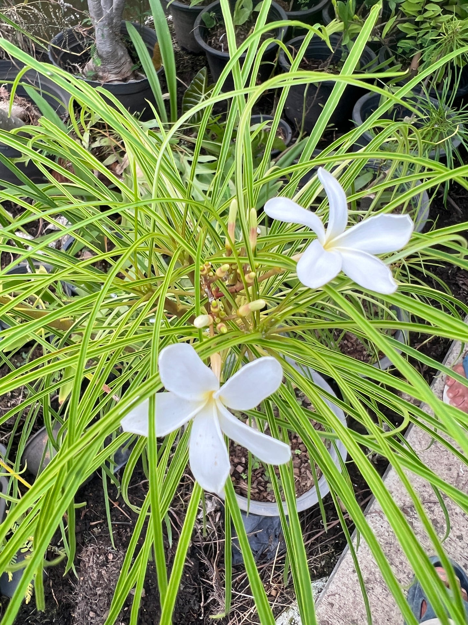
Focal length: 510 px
What's the actual width across the white plumeria flower at (211, 412)? A rough figure will do.

about 8cm

From this photo, how wide is the white flower petal at (208, 450)? A rough figure will do.

about 2cm

Say the depth of the white plumeria flower at (211, 412). A rough figure will do.

about 28cm

Report the longest visible dimension of the white flower petal at (208, 450). A rough figure will do.

about 5cm

If I'm looking through this camera, how far away is the gray plastic pot at (322, 481)? A rough figure will do.

about 57cm

